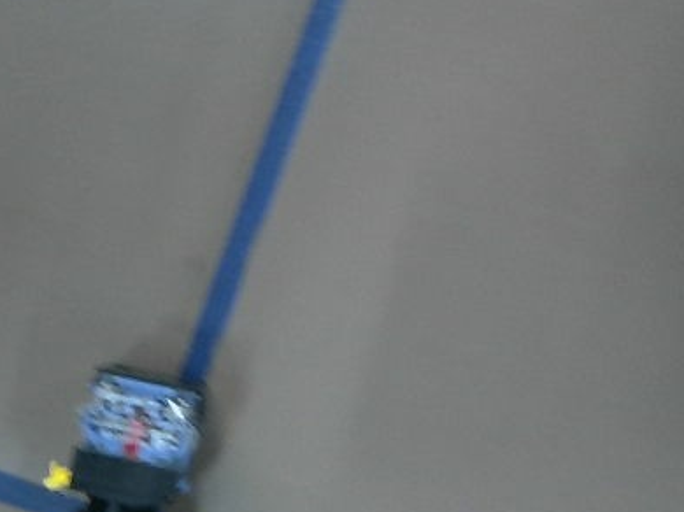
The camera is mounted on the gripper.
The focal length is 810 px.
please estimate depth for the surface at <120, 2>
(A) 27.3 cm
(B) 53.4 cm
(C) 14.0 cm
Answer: A
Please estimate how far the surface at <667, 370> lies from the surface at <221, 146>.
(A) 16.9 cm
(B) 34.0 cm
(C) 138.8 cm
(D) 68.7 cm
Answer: A
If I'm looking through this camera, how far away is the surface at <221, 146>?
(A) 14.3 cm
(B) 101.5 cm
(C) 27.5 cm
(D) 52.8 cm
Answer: C
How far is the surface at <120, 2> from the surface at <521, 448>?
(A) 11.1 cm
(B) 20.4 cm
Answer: B
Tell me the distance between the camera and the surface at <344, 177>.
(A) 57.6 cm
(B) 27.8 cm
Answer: B
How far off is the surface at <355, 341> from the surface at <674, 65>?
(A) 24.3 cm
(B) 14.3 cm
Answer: B
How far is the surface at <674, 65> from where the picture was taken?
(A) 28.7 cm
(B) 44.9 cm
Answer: A
